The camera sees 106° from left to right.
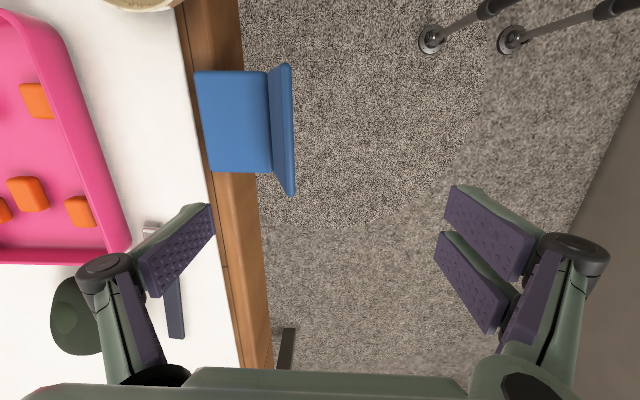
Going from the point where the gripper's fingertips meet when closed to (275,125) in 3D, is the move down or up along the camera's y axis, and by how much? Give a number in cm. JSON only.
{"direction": "up", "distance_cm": 10.2}

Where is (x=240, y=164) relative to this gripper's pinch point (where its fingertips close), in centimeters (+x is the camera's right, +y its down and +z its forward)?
(-12.3, -6.4, 23.5)

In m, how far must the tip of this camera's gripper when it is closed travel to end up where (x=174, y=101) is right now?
0.35

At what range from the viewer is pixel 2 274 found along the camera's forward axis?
489mm

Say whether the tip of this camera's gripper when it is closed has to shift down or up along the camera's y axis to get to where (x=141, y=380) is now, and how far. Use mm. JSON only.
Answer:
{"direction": "down", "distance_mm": 24}

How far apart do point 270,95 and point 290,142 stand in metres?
0.09

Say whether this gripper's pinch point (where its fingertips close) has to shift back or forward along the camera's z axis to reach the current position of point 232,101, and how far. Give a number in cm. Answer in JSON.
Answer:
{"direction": "forward", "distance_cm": 20.1}

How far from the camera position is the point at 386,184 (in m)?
1.16

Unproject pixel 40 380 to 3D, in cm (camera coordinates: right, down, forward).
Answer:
(-71.8, 46.4, 62.6)

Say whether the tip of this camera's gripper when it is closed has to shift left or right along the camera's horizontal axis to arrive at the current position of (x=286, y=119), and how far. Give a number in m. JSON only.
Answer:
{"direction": "left", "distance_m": 0.038}

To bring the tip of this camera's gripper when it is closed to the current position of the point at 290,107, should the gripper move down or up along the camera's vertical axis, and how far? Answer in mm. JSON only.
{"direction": "up", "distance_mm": 105}

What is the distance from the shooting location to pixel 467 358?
163.3cm

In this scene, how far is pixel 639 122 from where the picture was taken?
3.165 feet

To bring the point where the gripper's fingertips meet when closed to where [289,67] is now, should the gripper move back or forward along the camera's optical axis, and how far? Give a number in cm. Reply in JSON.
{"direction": "forward", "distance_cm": 10.3}

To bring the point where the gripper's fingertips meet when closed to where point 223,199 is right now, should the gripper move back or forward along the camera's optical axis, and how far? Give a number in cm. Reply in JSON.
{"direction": "forward", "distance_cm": 29.4}

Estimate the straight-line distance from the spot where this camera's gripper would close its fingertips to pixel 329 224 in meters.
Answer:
1.13

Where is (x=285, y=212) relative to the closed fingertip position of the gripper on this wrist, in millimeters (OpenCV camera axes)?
(-178, 52, 1105)

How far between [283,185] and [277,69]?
124mm

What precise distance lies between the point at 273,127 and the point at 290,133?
70mm

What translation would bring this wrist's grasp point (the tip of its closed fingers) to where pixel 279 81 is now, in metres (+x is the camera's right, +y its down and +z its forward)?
(-0.044, -0.129, 0.112)
